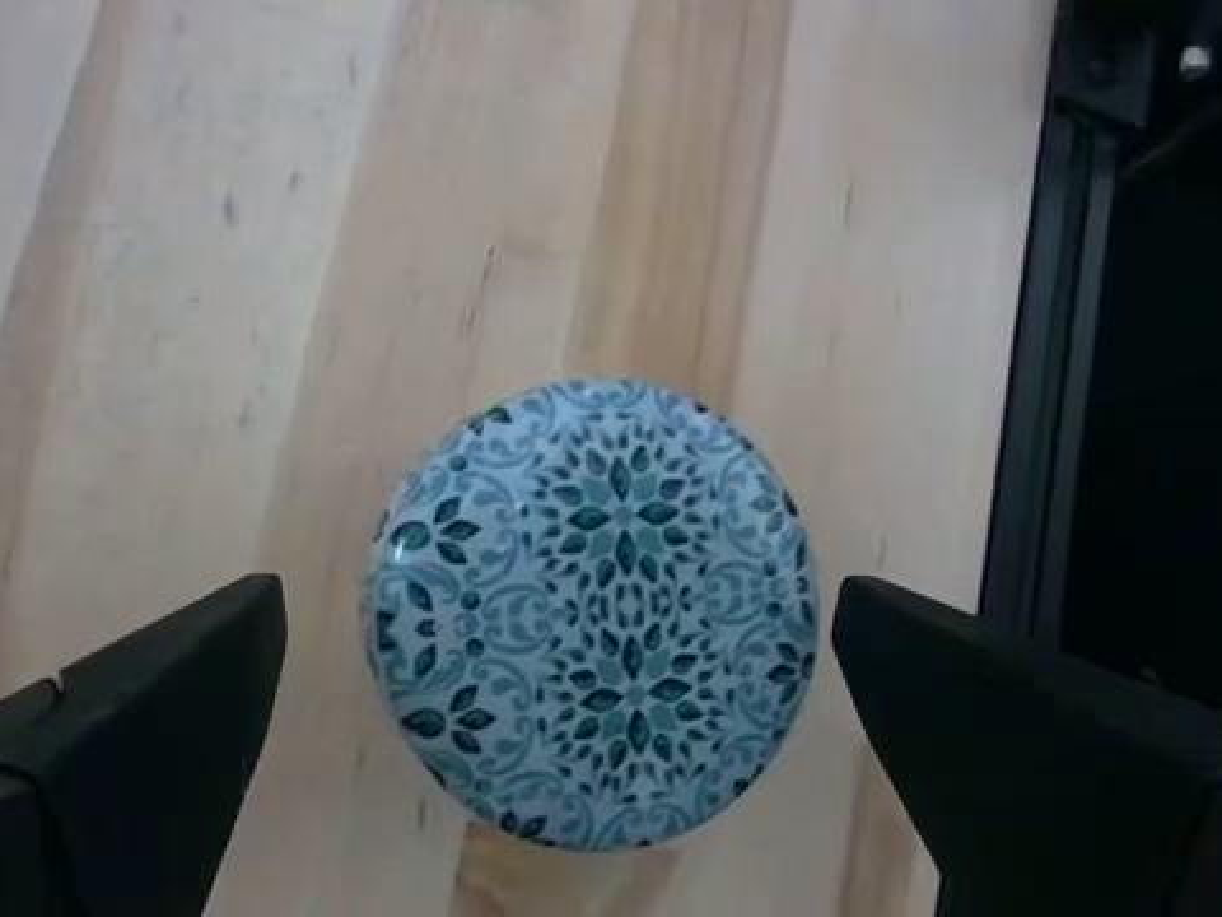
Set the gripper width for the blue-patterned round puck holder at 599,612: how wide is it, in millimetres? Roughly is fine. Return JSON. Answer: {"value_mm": 58}
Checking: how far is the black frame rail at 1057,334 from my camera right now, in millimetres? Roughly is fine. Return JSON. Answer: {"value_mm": 172}
